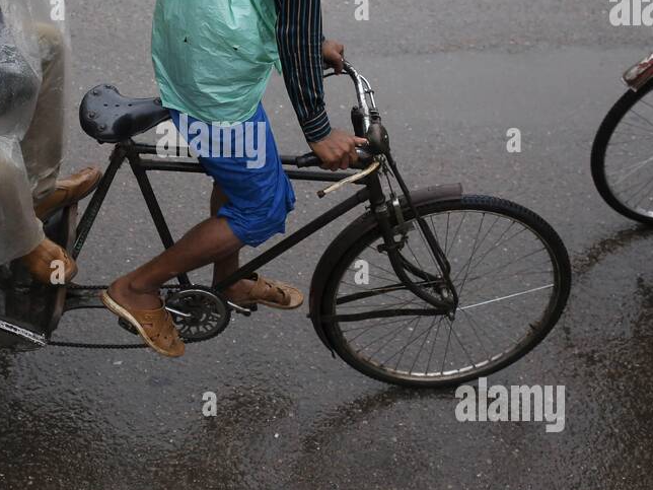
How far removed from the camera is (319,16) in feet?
9.61

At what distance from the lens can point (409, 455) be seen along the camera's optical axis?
12.6 ft

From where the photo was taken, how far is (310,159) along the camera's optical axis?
334cm

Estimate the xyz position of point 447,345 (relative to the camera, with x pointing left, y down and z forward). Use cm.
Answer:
(-42, 35, 407)

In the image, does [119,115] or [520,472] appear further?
[520,472]

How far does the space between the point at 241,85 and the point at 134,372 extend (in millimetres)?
1282

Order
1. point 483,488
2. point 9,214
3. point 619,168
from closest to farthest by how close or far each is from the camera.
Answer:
point 9,214 → point 483,488 → point 619,168

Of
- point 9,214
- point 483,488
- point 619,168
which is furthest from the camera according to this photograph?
point 619,168

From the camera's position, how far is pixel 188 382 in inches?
155

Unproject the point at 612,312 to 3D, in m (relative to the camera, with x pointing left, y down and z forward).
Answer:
(-1.04, 0.25, 4.32)

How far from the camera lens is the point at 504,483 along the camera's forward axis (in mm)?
3780

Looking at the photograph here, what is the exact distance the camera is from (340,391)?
3.98 metres

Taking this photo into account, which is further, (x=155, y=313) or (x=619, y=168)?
(x=619, y=168)

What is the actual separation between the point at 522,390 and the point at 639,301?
0.65 metres

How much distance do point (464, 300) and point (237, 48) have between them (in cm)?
156

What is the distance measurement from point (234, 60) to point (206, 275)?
4.07ft

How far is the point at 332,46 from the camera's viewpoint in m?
3.45

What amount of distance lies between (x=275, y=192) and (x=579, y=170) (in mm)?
1926

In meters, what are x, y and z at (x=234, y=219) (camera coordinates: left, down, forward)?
(0.27, -0.08, 3.36)

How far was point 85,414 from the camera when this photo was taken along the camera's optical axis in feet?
12.5

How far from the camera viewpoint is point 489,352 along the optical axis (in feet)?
13.5

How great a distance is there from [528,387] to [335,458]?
2.45ft
